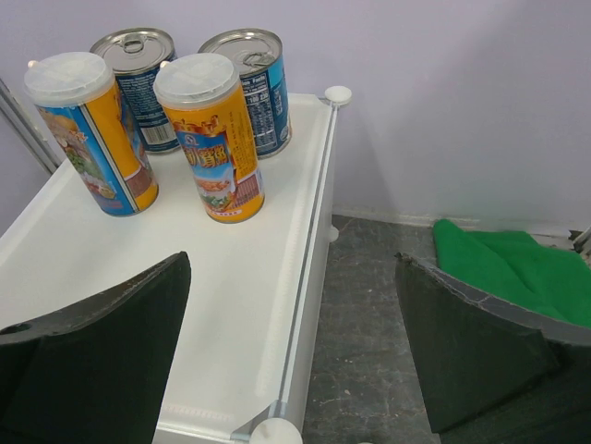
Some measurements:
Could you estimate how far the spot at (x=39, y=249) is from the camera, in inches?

13.7

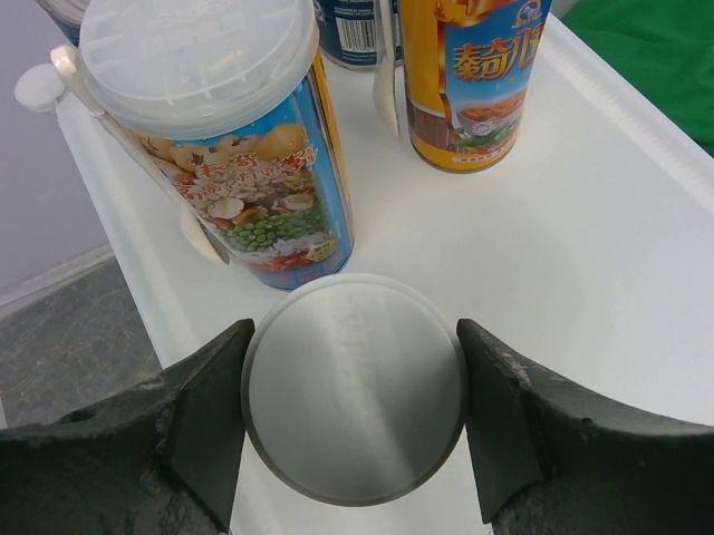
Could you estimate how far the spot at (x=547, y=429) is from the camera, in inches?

2.6

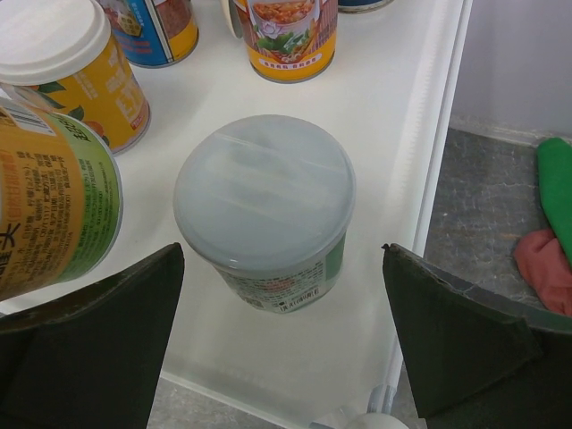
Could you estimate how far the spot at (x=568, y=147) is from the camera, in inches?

20.4

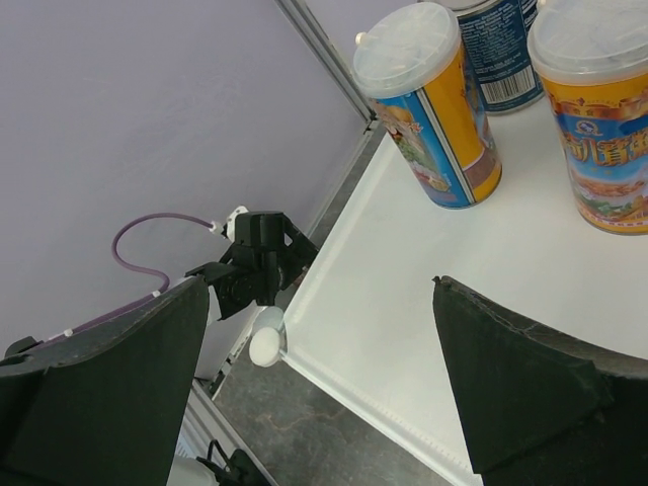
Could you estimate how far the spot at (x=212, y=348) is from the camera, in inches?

34.4

